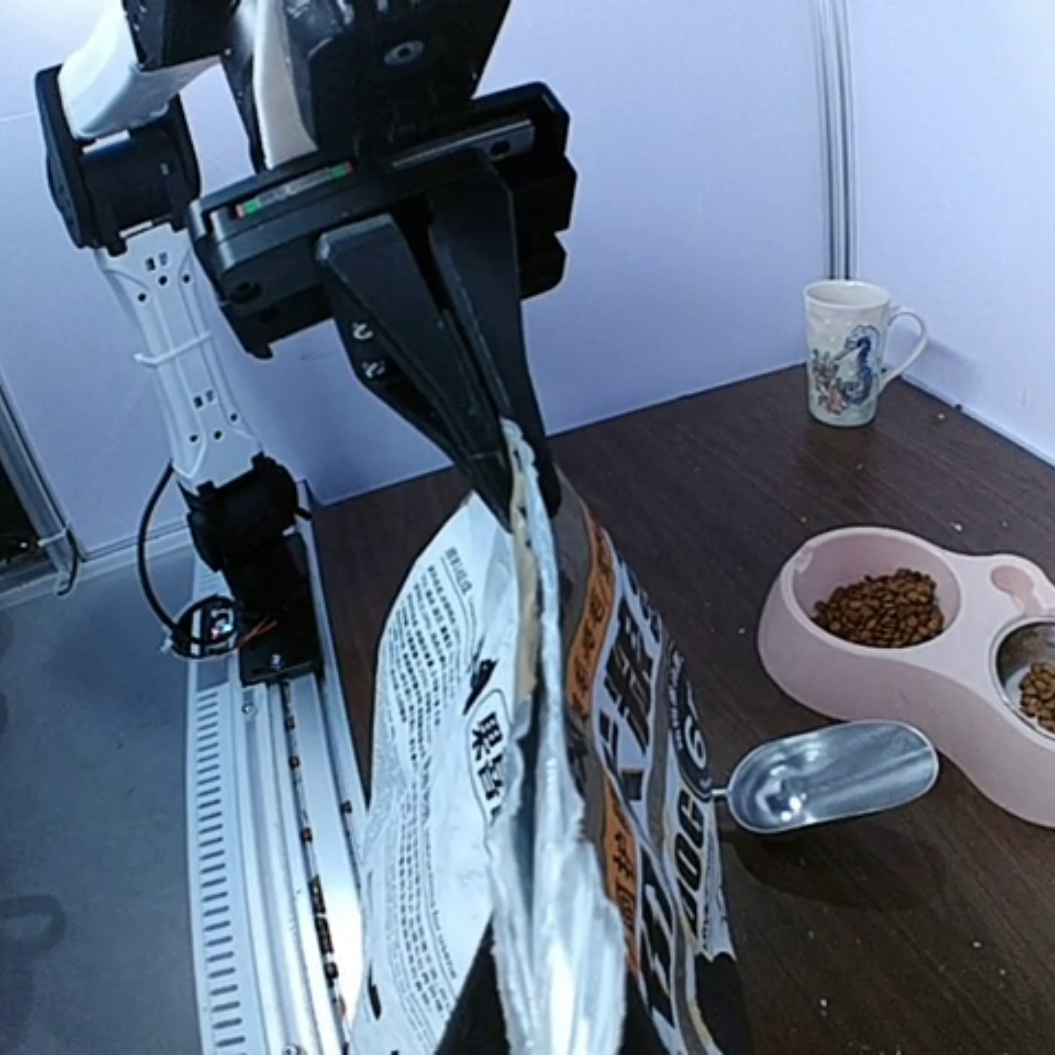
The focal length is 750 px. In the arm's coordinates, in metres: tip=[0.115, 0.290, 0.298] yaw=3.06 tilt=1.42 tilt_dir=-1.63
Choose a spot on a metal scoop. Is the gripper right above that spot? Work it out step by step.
Metal scoop: at (862, 768)
Going straight down, the gripper lands at: (550, 922)
Error right in the image ≈ 0.140 m
Error up in the image ≈ 0.185 m
Image right, in the arm's axes = (cos(yaw), sin(yaw)) = (cos(3.06), sin(3.06)) = (-0.997, 0.082)
Image up, in the arm's axes = (-sin(yaw), cos(yaw)) = (-0.082, -0.997)
Move = error right × image right + error up × image up = 0.140 × (-0.997, 0.082) + 0.185 × (-0.082, -0.997) = (-0.155, -0.173) m
Target = tip + move = (0.115, 0.290) + (-0.155, -0.173) = (-0.040, 0.117) m
Length of the move = √((-0.155)² + (-0.173)²) = 0.232 m
Lined up (within 0.02 m)? 0.232 ≥ 0.02, so no
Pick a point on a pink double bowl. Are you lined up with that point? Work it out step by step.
Pink double bowl: at (954, 686)
Going straight down, the gripper lands at: (550, 922)
Error right in the image ≈ 0.217 m
Error up in the image ≈ 0.230 m
Image right, in the arm's axes = (cos(yaw), sin(yaw)) = (cos(3.06), sin(3.06)) = (-0.997, 0.082)
Image up, in the arm's axes = (-sin(yaw), cos(yaw)) = (-0.082, -0.997)
Move = error right × image right + error up × image up = 0.217 × (-0.997, 0.082) + 0.230 × (-0.082, -0.997) = (-0.235, -0.212) m
Target = tip + move = (0.115, 0.290) + (-0.235, -0.212) = (-0.120, 0.078) m
Length of the move = √((-0.235)² + (-0.212)²) = 0.316 m
Lined up (within 0.02 m)? 0.316 ≥ 0.02, so no
